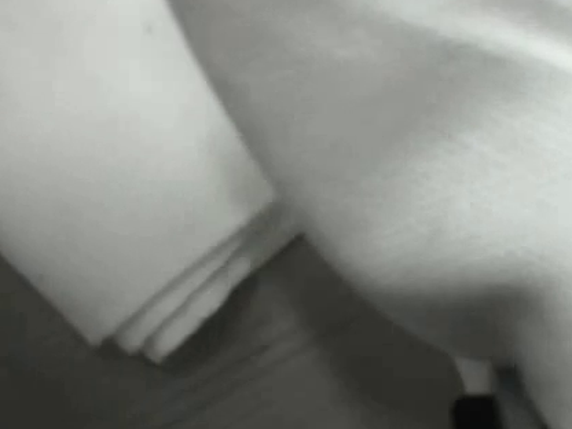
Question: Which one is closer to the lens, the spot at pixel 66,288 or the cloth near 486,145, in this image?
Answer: cloth near 486,145

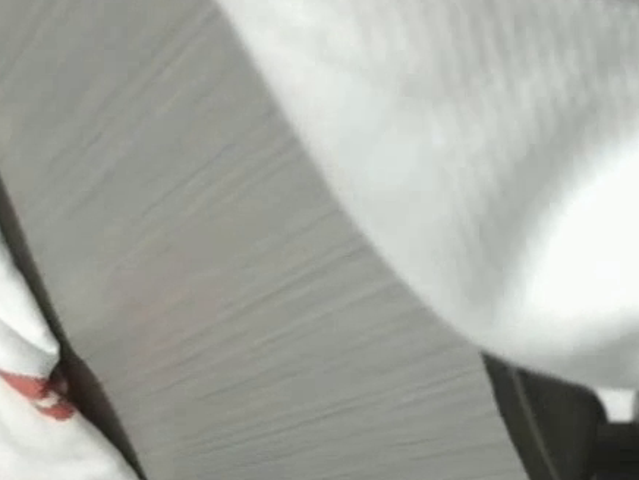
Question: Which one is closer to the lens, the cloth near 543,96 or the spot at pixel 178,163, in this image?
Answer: cloth near 543,96

